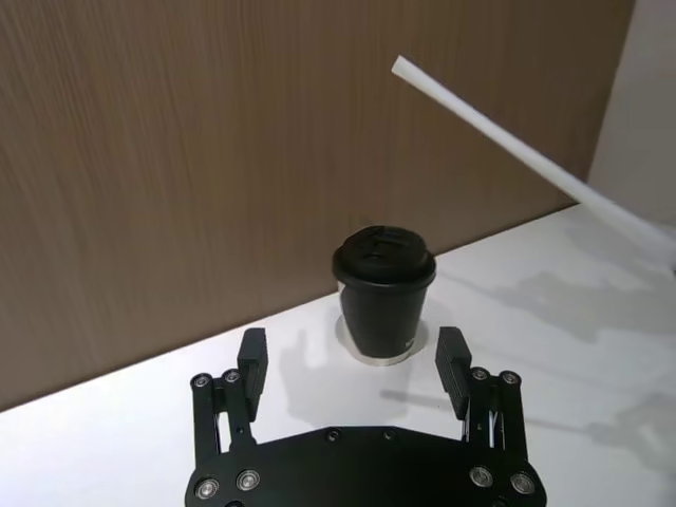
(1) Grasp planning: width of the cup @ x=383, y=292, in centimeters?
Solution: It's about 8.5 cm across.
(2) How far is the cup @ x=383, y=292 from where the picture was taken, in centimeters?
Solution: The cup @ x=383, y=292 sits about 33.1 cm away.
